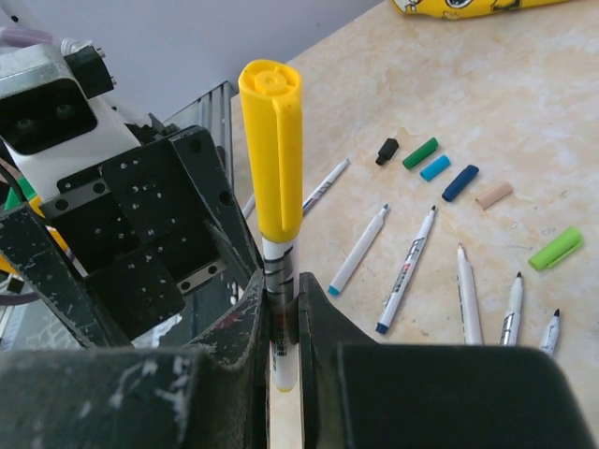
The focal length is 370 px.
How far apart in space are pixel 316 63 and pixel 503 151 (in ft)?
1.218

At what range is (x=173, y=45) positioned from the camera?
27.10 inches

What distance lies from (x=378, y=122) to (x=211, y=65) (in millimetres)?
424

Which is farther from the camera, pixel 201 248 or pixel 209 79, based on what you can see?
pixel 209 79

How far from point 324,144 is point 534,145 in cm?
24.6

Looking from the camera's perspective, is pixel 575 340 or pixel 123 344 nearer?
pixel 123 344

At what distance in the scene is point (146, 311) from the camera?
0.700 ft

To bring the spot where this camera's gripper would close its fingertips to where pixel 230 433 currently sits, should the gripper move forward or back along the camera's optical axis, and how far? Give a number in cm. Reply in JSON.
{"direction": "back", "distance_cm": 11.3}

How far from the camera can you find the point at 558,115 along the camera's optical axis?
1.138 feet

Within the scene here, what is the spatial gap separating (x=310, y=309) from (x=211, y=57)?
2.399 feet

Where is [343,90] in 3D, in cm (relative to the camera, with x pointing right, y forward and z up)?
(6.6, 54.0, 20.3)

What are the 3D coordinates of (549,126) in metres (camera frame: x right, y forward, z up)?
(0.239, 0.346, 0.096)

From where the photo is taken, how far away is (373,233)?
0.377 meters

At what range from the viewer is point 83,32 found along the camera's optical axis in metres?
0.651

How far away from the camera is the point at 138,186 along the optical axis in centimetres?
19.6

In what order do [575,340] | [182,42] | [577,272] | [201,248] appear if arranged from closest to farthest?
1. [201,248]
2. [575,340]
3. [577,272]
4. [182,42]

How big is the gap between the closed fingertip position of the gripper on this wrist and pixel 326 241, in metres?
0.263

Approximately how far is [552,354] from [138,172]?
0.970 feet

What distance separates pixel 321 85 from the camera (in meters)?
0.576

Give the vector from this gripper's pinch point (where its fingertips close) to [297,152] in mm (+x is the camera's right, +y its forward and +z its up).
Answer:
(3, -72, 36)

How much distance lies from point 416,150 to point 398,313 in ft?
0.589

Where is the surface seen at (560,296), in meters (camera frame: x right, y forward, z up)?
(0.195, 0.271, -0.051)

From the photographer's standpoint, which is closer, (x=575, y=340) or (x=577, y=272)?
(x=575, y=340)

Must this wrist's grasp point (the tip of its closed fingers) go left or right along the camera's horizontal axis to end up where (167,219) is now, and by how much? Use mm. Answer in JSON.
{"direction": "left", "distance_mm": 71}

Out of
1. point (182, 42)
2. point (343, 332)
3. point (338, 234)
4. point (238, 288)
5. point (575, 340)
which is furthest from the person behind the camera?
point (182, 42)

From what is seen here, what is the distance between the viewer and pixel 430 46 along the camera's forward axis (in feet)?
1.623

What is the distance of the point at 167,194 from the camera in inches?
8.05
